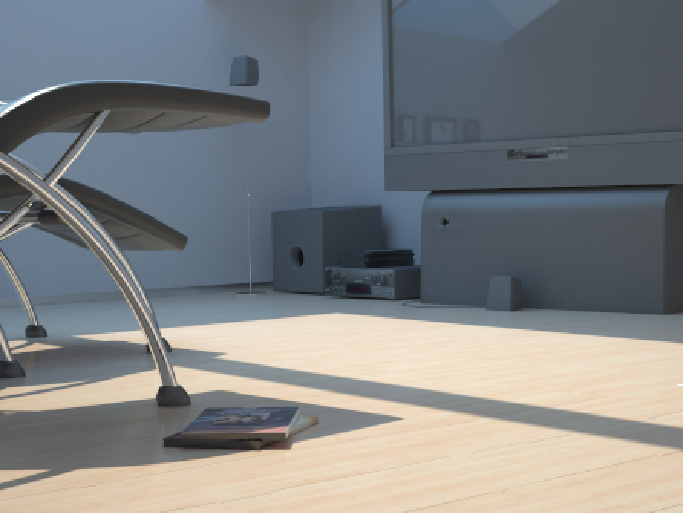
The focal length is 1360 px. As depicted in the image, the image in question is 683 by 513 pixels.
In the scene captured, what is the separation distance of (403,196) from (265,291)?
866mm

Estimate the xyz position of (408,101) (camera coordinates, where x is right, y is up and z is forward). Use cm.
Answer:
(30, 68, 602)

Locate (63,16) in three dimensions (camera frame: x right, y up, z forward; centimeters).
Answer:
(-129, 112, 638)

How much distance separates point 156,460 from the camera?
2.34 meters

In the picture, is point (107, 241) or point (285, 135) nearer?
point (107, 241)

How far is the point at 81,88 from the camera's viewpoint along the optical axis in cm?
289

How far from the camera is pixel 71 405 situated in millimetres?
3035

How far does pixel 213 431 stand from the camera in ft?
8.09

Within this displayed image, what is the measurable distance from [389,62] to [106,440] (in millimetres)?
3774

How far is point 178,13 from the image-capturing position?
6.80 meters

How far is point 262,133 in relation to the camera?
715cm

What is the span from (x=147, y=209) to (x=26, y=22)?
106 centimetres

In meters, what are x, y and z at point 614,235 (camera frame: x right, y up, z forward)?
(1.06, 0.08, 5.24)

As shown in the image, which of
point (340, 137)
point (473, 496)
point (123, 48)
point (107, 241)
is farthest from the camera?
point (340, 137)

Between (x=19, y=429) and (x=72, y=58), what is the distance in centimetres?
397

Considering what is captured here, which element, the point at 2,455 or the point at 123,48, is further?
the point at 123,48

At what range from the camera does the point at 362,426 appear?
2655 millimetres

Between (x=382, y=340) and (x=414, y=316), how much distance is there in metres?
0.94

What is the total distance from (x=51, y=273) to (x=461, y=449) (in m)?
4.28

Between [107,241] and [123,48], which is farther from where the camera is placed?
[123,48]

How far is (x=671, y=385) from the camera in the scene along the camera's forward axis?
10.3 ft

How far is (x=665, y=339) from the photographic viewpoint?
4.20 meters

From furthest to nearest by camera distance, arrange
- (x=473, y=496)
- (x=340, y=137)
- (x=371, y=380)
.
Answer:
(x=340, y=137) → (x=371, y=380) → (x=473, y=496)
